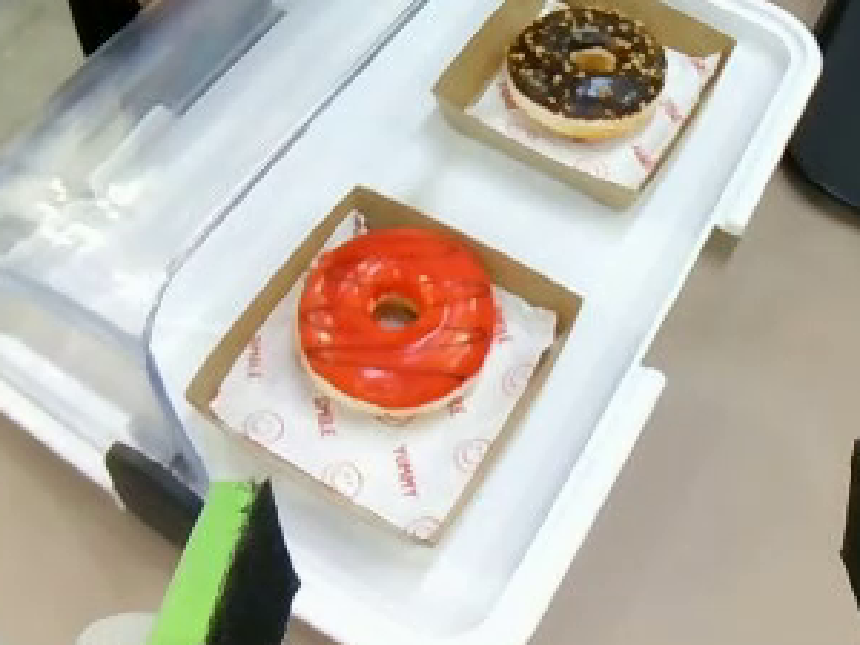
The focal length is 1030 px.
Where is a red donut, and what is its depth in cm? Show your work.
Location: (397, 311)
Endpoints: (299, 322), (497, 322)
Span in pixels = 497 − 299 = 198 px
Physical span ≈ 9.1 cm
Distance = focal length × physical span / span in pixels = 1030 × 9.1 / 198 = 47.3 cm
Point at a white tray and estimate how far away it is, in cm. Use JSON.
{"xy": [440, 617], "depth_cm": 41.3}
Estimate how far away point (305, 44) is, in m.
0.565
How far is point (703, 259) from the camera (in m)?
0.551
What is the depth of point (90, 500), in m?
0.436
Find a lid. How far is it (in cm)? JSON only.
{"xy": [78, 219], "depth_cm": 41.2}
